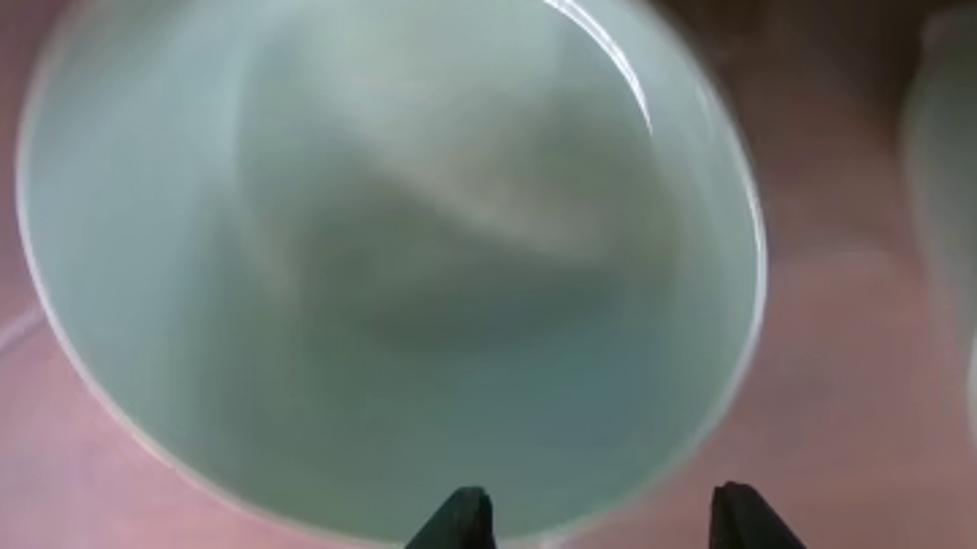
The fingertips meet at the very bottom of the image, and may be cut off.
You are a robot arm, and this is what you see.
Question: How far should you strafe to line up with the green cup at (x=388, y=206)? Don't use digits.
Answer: five centimetres left

